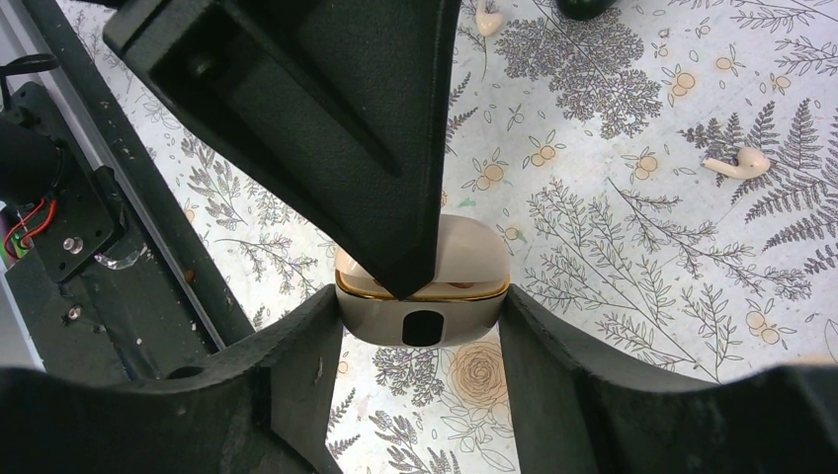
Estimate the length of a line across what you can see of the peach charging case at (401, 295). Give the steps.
Actual size ≈ 5.3 cm
Edge pixels: (342, 315), (508, 260)
Size in pixels = √((508 − 342)² + (315 − 260)²) = 175 px
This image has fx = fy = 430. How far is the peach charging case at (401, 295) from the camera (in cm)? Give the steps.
Depth = focal length × actual size ÷ size in pixels = 430 × 5.3 ÷ 175 = 13.0 cm
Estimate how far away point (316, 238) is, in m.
0.303
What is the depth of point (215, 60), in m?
0.087
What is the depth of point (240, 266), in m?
0.313
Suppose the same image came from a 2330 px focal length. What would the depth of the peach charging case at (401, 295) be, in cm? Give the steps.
Depth = focal length × actual size ÷ size in pixels = 2330 × 5.3 ÷ 175 = 70.6 cm
